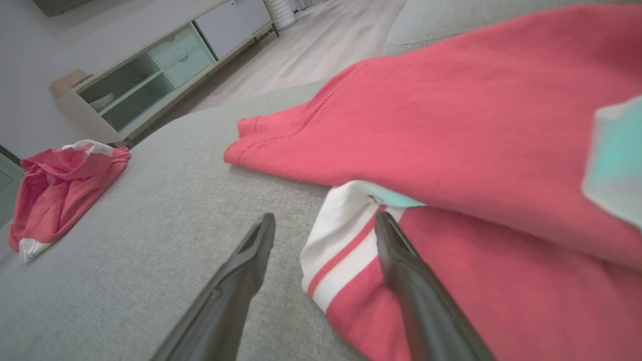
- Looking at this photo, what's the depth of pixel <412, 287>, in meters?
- 0.073 metres
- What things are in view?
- Red and white clothes, grey sofa, low cabinet, gripper fingers
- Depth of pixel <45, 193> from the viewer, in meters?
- 0.272 metres
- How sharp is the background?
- Slightly soft and hazy
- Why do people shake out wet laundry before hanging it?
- To reduce wrinkles
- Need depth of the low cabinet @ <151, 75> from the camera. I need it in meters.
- 1.701 metres
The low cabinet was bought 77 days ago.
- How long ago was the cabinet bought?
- The cabinet was bought 77 days ago.
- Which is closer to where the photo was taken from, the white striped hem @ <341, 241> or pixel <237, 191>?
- the white striped hem @ <341, 241>
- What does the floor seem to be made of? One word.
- Wood
